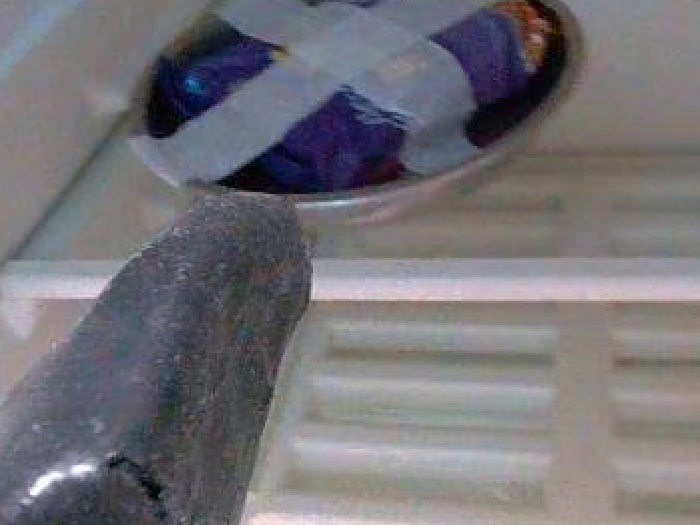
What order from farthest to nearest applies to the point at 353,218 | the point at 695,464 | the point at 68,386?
the point at 695,464
the point at 353,218
the point at 68,386

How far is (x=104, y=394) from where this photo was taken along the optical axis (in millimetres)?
65

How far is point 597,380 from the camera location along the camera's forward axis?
1.282ft

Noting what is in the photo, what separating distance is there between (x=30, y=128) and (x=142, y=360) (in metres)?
0.23

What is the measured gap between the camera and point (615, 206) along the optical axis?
44.6 cm

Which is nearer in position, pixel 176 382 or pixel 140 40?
pixel 176 382

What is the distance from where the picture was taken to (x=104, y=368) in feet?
0.22

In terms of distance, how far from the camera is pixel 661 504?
1.138 feet

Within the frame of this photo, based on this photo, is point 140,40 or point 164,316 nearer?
point 164,316

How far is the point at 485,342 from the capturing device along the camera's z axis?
0.42m

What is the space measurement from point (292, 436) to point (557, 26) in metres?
0.24

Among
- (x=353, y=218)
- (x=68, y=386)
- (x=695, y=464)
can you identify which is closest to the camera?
(x=68, y=386)

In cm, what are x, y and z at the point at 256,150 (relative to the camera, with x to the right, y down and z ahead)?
(-2.9, -3.6, 25.9)

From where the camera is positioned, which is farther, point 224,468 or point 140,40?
point 140,40

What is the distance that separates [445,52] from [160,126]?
0.330ft

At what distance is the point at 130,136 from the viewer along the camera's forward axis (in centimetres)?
27.9

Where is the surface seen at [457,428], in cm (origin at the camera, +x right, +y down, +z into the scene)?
(5.3, 8.0, 39.8)

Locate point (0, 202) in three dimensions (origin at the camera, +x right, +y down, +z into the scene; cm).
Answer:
(-10.8, -2.0, 26.9)

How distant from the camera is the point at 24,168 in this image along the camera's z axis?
276 millimetres

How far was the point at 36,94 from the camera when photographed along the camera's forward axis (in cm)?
27.8

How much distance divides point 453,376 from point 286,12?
0.20m

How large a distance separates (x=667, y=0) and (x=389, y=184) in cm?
24.1

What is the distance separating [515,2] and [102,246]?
0.17 m
